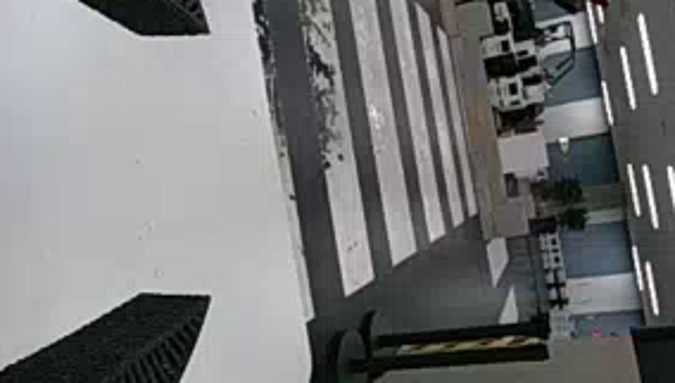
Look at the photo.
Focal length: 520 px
- the surface at (402, 272) z distance from camera: 3.3 m
- camera depth of the surface at (478, 53): 8.0 m
- depth of the surface at (616, 224): 12.3 m
- the surface at (150, 44) z distance from camera: 0.5 m
- closer to viewer the surface at (581, 253) vs the surface at (519, 129): The surface at (519, 129)
- range to the surface at (467, 189): 5.8 m
